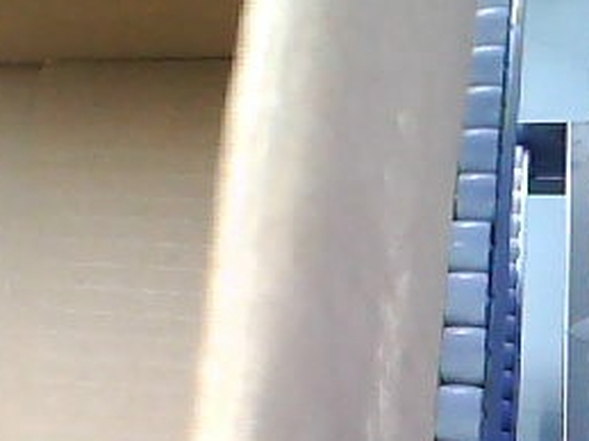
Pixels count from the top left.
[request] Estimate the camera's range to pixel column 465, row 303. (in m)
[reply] About 0.53 metres from the camera.
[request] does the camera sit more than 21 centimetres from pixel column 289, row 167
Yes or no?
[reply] No
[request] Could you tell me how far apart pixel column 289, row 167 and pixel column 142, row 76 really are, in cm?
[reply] I get 27 centimetres.
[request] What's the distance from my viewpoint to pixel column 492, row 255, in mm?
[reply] Its depth is about 550 millimetres.
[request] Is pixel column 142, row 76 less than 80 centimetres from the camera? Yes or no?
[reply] Yes
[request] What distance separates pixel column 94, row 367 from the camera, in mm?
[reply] Roughly 333 millimetres from the viewpoint.
